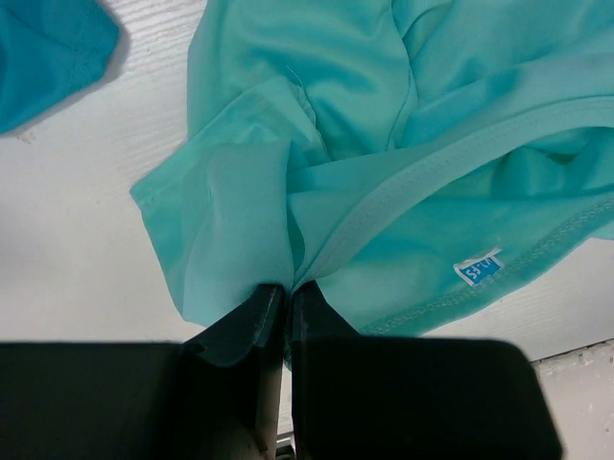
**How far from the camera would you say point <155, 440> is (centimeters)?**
3.6 centimeters

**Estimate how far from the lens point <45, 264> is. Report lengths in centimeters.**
28.5 centimeters

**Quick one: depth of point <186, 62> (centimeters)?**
23.9 centimeters

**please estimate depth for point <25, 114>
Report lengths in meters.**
0.236 meters

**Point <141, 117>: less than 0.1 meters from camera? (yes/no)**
No

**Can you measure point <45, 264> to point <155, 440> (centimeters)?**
30.9 centimeters

